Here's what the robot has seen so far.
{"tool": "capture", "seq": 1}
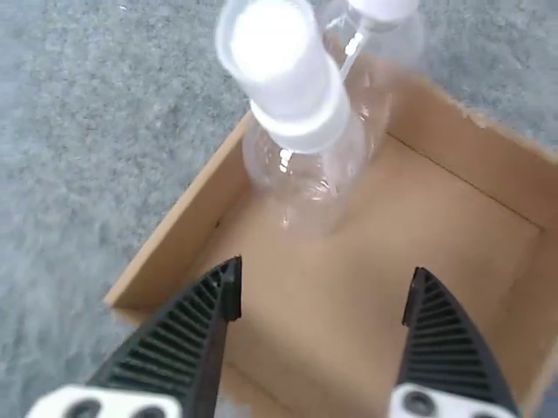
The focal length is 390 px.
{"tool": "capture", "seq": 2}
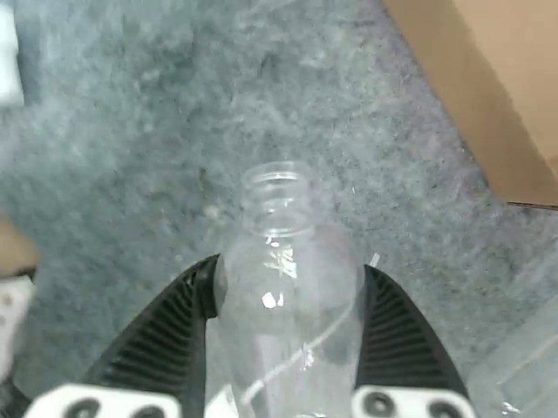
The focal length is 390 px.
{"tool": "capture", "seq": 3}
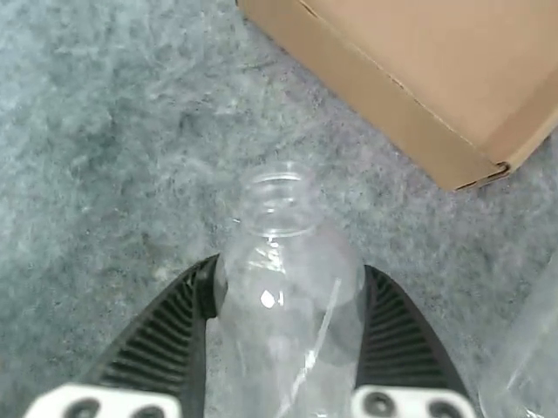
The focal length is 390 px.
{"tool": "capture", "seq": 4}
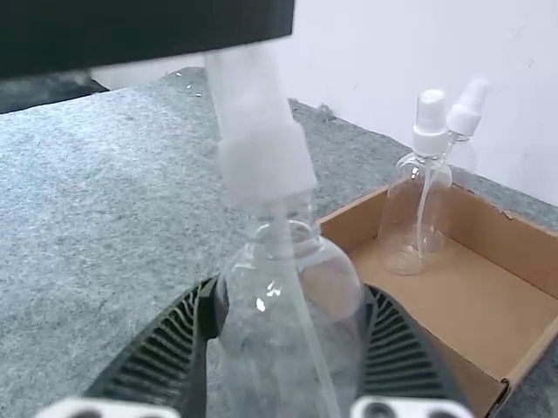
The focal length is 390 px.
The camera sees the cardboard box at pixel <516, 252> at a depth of 13 inches.
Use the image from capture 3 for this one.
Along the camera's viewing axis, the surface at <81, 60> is 8 inches out.
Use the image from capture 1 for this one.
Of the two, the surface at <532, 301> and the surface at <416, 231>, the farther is the surface at <416, 231>.
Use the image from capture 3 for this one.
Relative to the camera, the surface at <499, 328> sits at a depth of 8 inches.
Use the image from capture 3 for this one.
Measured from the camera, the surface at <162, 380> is 3 inches away.
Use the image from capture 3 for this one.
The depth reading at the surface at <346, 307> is 5 inches.
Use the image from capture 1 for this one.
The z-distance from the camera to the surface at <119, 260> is 8 inches.
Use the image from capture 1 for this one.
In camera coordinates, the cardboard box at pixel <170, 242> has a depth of 7 inches.
